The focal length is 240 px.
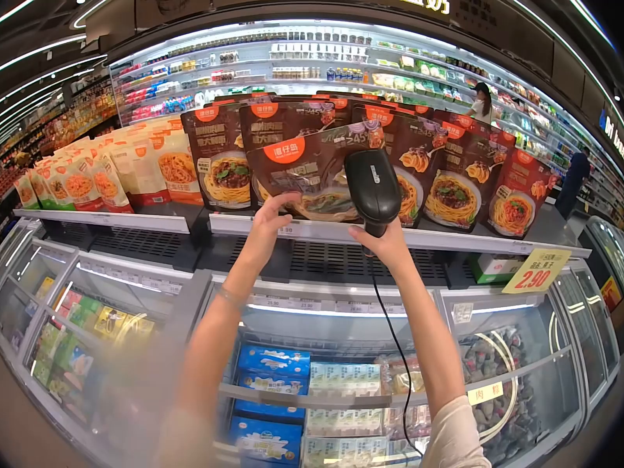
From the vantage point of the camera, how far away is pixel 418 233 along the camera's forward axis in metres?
0.484

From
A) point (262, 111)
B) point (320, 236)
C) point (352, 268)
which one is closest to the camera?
point (262, 111)

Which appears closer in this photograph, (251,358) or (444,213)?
(444,213)

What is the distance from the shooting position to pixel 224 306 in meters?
0.305

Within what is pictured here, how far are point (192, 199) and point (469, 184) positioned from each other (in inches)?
26.45

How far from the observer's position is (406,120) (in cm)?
38.4

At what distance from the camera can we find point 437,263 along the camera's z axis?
0.764 m

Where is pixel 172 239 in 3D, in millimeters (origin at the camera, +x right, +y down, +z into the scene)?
(-509, 20, 773)

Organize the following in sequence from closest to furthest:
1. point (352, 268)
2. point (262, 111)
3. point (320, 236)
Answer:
point (262, 111) → point (320, 236) → point (352, 268)

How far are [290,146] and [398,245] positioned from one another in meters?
0.199

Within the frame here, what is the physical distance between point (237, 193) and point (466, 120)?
0.658m

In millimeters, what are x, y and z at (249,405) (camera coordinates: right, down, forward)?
(-213, 619, 679)

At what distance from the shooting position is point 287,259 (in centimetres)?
72.9

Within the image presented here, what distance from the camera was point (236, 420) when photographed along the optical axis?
0.643m

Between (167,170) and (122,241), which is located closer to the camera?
(167,170)

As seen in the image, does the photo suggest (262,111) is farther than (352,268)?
No

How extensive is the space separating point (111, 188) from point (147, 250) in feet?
1.148

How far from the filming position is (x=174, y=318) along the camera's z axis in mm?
657

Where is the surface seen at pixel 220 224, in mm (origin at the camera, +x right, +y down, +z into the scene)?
(-200, -21, 497)

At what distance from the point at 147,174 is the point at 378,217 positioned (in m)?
0.565

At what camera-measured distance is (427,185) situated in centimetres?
44.5

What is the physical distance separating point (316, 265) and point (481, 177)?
52.7 cm

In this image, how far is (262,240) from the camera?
33.0 cm
